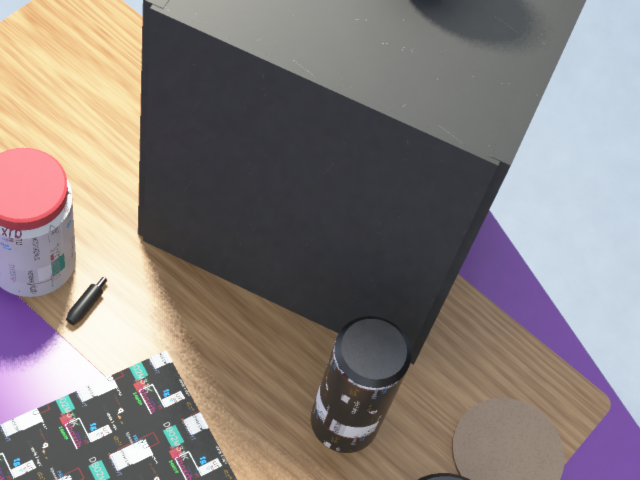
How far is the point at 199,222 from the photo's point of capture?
0.957 meters

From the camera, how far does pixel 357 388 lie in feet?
2.783

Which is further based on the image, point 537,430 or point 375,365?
point 537,430

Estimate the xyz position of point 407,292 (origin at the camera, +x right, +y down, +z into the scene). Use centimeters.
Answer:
(6.3, 3.8, 90.8)

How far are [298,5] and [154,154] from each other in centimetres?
18.0

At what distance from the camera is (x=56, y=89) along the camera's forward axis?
1083mm

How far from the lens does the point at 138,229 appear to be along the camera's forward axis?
101.6cm

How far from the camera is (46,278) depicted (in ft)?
3.144

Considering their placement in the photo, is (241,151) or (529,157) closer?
(241,151)

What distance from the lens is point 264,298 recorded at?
3.313 ft

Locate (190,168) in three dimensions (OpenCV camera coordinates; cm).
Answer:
(-9.3, -5.1, 90.1)

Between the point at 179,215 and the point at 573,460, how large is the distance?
0.359m

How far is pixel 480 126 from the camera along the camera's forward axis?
76.2cm

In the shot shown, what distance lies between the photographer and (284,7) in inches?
30.98

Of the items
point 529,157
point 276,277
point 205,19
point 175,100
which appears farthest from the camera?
point 529,157

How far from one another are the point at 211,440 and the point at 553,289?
3.750ft

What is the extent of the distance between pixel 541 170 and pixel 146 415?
1.284 meters
